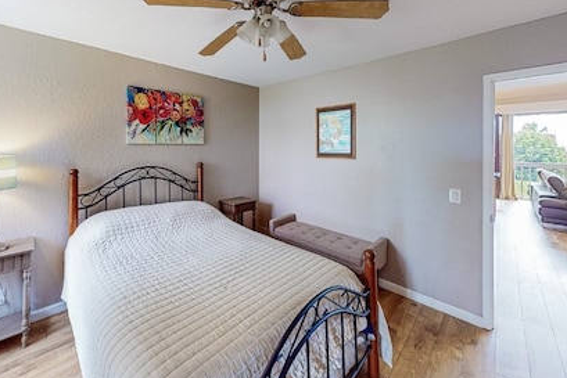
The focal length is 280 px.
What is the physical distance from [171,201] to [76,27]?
6.11 feet

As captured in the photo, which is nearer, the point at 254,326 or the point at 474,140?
the point at 254,326

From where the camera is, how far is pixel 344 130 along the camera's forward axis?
3280 mm

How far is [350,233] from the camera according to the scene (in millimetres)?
3359

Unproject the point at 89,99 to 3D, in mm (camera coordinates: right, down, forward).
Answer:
(-1864, -874, 2531)

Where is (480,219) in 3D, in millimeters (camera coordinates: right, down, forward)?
(1650, 236, 2501)

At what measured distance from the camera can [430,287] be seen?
285 cm

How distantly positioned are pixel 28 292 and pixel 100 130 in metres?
1.47

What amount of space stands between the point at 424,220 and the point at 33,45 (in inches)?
151

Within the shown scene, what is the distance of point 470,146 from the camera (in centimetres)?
247

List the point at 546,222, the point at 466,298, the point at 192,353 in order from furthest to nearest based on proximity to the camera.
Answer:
the point at 546,222 → the point at 466,298 → the point at 192,353

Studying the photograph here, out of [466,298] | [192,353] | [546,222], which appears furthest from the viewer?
[546,222]

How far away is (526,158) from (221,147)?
329 inches

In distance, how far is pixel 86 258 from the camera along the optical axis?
2.04 meters

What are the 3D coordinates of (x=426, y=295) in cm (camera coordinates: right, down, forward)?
(136, 101, 289)

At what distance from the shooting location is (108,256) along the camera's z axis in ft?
6.72

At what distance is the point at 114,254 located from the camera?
2.09 meters

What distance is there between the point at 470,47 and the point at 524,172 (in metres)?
7.32

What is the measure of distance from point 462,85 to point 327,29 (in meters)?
1.28

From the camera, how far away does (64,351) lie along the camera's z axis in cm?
212

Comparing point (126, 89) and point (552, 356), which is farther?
point (126, 89)

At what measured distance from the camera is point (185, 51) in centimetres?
263

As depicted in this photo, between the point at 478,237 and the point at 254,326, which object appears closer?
the point at 254,326
